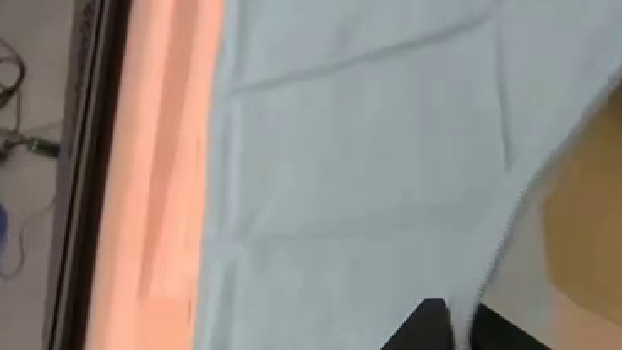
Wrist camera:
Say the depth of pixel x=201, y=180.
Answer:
427 mm
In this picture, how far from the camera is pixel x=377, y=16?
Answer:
369 mm
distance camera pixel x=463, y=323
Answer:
87 mm
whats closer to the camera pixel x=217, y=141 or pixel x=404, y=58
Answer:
Pixel x=404, y=58
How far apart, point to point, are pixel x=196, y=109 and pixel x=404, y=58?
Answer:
180 mm
